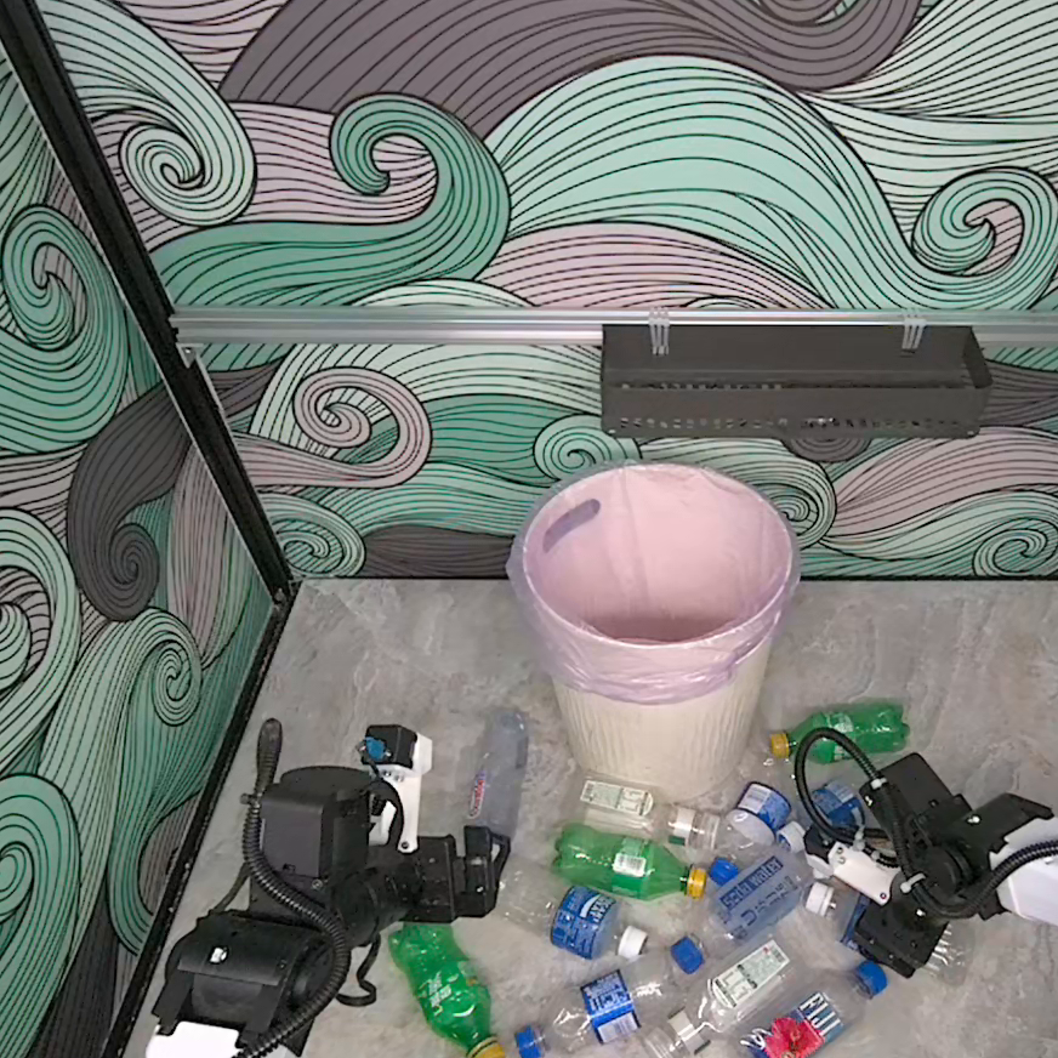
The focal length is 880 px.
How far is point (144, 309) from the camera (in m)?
0.94
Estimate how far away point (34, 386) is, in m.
0.79
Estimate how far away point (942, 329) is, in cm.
94.9
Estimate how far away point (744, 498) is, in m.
0.91
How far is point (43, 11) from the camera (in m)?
0.76
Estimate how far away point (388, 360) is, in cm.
102.2
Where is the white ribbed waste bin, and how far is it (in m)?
(646, 751), 0.918 m
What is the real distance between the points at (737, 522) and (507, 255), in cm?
37.1
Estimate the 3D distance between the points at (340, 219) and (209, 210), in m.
0.14
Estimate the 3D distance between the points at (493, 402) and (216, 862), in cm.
61.3
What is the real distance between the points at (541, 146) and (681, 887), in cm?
74.3
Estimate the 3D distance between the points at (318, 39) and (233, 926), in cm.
75.5
